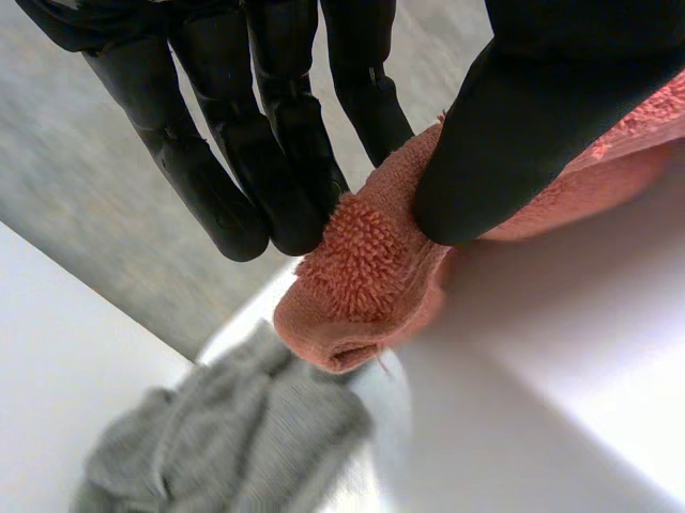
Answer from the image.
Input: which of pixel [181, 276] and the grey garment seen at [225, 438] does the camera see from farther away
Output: Pixel [181, 276]
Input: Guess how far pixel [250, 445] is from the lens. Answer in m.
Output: Approximately 0.269 meters
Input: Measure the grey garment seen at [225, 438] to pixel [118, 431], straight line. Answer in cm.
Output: Approximately 12.6 centimeters
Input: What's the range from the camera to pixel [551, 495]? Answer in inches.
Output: Approximately 7.1 inches
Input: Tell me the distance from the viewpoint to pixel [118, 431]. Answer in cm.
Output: Approximately 33.6 centimeters
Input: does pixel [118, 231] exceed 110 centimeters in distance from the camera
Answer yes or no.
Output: No
